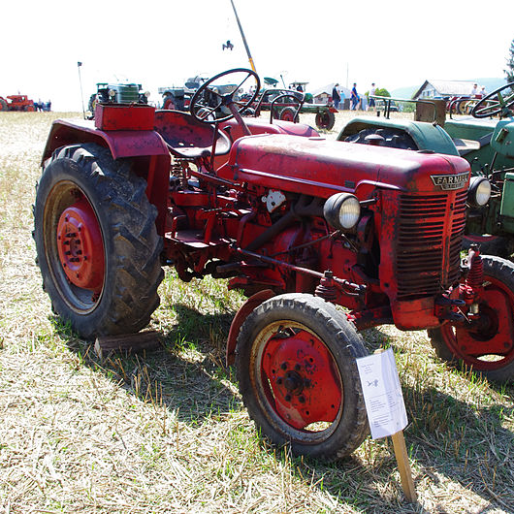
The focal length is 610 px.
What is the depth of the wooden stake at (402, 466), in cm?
251.0
